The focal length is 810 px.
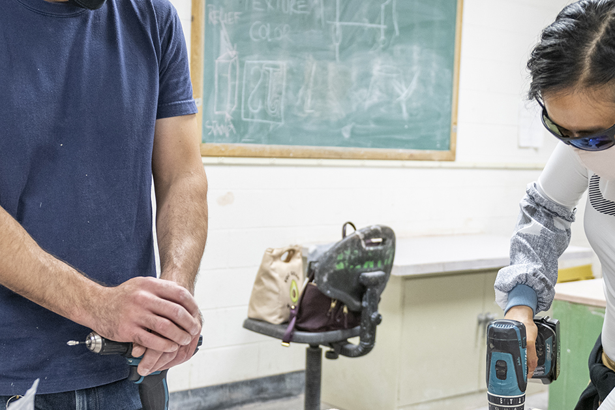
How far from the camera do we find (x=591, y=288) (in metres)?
2.57

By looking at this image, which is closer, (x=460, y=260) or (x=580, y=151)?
(x=580, y=151)

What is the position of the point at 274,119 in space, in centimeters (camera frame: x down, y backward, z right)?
(-40, -383, -16)

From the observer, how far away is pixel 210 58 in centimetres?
360

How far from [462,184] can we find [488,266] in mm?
1203

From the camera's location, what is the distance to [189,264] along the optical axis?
1335 millimetres

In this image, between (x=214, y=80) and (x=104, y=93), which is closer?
(x=104, y=93)

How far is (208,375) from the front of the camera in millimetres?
3706

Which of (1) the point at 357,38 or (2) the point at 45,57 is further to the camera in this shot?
(1) the point at 357,38

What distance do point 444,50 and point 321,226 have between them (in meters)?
1.27

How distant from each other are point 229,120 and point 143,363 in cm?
264

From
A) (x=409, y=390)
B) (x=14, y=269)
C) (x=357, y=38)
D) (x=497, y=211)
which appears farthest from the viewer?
(x=497, y=211)

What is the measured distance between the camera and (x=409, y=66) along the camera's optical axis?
434cm

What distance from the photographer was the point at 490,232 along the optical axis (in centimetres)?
487

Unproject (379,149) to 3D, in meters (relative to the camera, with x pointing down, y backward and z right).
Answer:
(-0.29, -4.24, 0.37)

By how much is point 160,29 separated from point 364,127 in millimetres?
2834

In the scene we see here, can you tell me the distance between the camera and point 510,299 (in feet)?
4.85

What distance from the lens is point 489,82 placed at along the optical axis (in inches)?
189

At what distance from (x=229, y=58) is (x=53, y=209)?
8.29ft

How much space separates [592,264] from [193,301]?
3.62 metres

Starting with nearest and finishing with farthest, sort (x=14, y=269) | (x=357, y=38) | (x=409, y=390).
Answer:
(x=14, y=269) < (x=409, y=390) < (x=357, y=38)

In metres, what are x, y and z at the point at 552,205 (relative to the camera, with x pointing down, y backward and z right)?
(0.00, -1.56, 0.47)

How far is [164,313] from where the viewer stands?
1.08m
